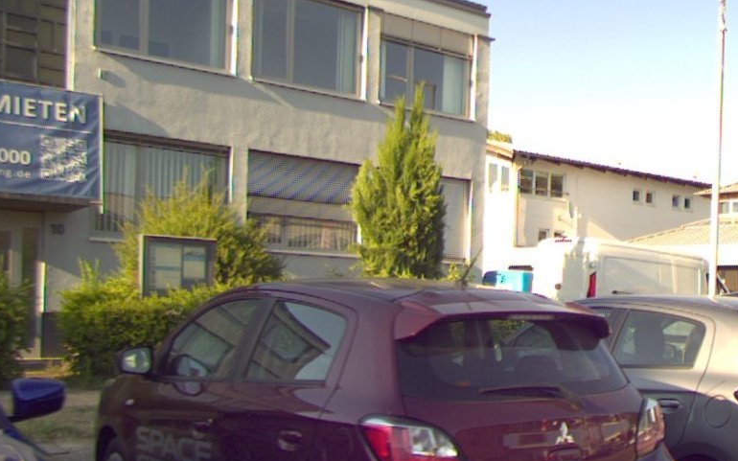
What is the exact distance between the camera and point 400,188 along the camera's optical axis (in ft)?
52.1

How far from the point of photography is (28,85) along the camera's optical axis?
1698 centimetres

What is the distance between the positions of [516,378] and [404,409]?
0.64 meters

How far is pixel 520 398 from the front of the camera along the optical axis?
3.59 meters

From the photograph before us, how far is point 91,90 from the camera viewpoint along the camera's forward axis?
17.5 metres

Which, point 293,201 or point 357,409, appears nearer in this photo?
point 357,409

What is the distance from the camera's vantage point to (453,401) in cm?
350

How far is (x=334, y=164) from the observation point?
19985 mm

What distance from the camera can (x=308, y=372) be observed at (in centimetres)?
402

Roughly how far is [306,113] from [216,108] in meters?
1.84

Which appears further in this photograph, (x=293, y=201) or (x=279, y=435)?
(x=293, y=201)

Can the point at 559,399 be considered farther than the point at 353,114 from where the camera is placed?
No

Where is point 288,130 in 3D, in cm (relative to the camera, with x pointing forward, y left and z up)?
(1933, 149, 183)

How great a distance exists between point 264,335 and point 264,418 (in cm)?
44

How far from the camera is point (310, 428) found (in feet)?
12.3

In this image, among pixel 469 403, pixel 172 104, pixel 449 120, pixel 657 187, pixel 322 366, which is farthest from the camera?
pixel 657 187

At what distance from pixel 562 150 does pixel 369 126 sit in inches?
1050

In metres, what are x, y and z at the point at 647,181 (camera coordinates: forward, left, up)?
(48.76, -14.55, 2.54)

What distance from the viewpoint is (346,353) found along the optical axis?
3.83 meters

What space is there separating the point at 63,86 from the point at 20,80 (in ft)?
2.18

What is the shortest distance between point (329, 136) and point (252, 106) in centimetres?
167

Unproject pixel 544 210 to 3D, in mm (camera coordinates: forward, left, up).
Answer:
(45001, -8348, 959)

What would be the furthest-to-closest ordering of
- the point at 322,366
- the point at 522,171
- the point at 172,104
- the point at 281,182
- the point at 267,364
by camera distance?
1. the point at 522,171
2. the point at 281,182
3. the point at 172,104
4. the point at 267,364
5. the point at 322,366
